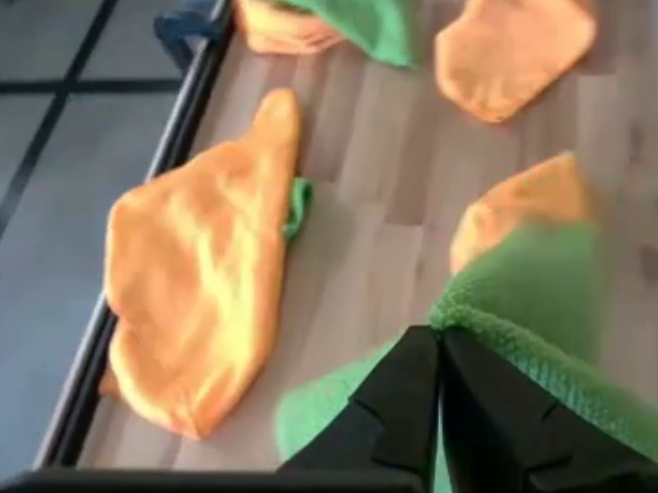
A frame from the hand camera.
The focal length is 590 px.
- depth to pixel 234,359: 52 cm.
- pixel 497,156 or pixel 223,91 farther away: Pixel 223,91.
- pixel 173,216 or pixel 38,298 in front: Pixel 173,216.
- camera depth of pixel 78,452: 54 cm.
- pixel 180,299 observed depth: 56 cm.
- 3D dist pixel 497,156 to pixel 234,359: 30 cm.
